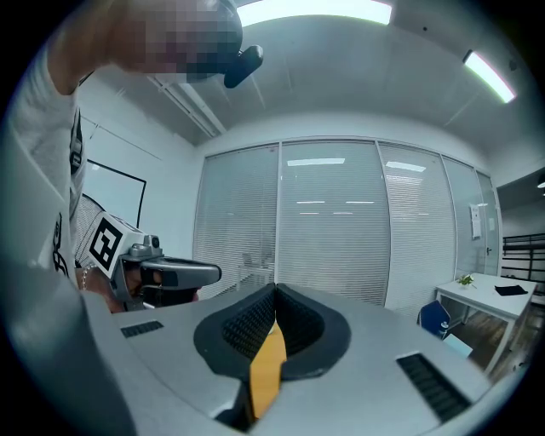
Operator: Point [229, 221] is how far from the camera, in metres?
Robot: 1.50 m
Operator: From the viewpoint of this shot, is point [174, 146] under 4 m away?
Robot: yes
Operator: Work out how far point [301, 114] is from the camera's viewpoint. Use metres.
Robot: 1.58 m
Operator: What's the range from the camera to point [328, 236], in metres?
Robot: 1.20 m
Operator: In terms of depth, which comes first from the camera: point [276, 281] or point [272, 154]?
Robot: point [276, 281]
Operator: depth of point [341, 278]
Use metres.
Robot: 1.09 m
